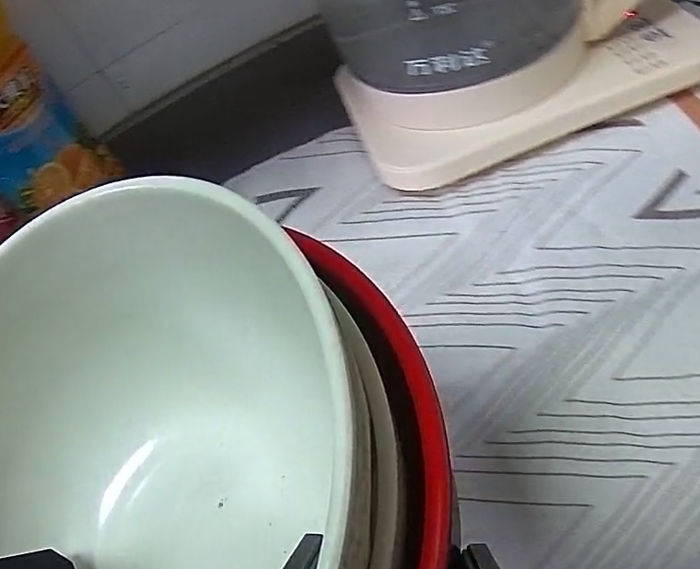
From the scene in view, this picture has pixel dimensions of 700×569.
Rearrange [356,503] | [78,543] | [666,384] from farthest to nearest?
1. [666,384]
2. [78,543]
3. [356,503]

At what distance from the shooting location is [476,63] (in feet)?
1.074

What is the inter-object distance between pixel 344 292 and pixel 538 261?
20.1 cm

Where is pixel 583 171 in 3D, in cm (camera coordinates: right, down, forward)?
(12.0, -6.1, 34.1)

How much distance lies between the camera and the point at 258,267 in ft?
0.456

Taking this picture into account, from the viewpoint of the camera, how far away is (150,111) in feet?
1.618

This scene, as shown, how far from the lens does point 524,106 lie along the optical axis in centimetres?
35.0

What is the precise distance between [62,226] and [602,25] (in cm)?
31.9

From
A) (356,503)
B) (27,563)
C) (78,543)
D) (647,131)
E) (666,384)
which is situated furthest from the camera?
(647,131)

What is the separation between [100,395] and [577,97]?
0.285 metres

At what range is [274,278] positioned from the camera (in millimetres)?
135

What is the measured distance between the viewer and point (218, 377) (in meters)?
0.176

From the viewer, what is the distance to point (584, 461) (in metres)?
0.247

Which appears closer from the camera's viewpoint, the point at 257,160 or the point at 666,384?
the point at 666,384

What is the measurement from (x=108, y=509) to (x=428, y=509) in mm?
114

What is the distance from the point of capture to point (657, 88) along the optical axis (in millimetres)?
341

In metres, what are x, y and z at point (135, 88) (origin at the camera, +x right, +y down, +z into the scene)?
(-0.161, -0.151, 0.488)

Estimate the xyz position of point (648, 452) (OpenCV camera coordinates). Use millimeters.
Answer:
(114, 62, 238)

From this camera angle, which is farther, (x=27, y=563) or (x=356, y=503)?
(x=27, y=563)

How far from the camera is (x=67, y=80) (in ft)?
1.529

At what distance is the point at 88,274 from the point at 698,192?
27.9 centimetres

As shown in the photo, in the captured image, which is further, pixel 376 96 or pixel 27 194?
pixel 27 194

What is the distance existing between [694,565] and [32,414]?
223 millimetres
